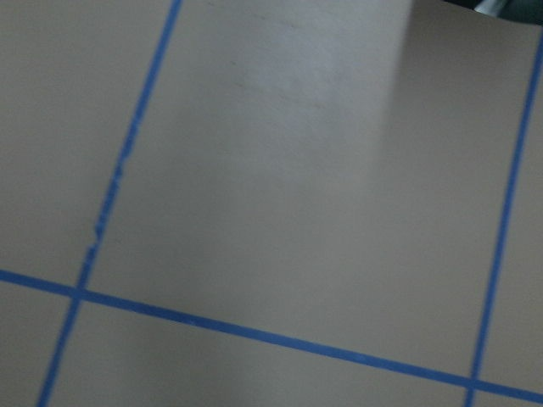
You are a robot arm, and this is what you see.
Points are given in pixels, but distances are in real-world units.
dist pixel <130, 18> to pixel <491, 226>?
Approx. 0.436 m

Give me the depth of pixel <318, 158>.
Approx. 0.410 m

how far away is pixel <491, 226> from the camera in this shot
Approx. 0.413 m

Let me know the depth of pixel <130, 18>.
Approx. 0.406 m

